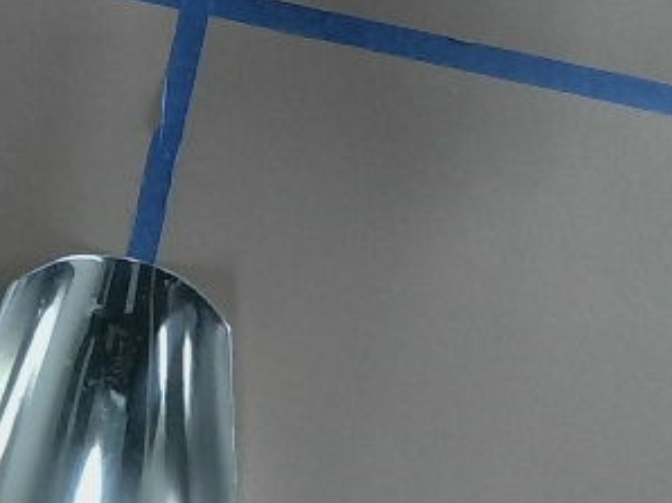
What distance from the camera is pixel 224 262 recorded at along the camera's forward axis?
13.42 inches

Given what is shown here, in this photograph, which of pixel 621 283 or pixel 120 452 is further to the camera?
pixel 621 283

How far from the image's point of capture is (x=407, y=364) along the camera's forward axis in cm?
35.2

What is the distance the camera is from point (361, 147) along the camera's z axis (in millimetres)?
346

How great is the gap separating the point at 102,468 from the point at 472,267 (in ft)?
0.45

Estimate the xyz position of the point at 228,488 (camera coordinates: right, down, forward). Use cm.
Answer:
(-3.3, 7.3, 32.7)

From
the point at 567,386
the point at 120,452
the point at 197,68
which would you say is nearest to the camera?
the point at 120,452

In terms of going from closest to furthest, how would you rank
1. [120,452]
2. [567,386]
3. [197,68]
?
[120,452], [197,68], [567,386]

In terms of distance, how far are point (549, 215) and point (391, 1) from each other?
0.09 meters

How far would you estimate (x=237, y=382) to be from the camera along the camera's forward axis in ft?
1.12

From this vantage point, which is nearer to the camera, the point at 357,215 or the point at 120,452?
the point at 120,452

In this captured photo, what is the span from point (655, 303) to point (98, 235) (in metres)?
0.18

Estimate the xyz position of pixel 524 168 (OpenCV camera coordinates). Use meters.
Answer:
(0.062, -0.028, 0.355)

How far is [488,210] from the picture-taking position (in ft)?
1.16

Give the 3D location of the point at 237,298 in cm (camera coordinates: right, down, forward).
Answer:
(-3.2, 1.6, 34.2)

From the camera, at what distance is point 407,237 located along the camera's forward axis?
35.0 cm

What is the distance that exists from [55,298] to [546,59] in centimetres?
17.9

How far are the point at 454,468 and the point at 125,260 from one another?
0.13 m

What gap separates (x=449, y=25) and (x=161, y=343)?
141 mm

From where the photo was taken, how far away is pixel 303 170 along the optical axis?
34.3cm

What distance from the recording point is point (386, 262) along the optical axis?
0.35 metres

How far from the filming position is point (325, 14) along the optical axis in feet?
1.12

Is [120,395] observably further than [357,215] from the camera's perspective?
No
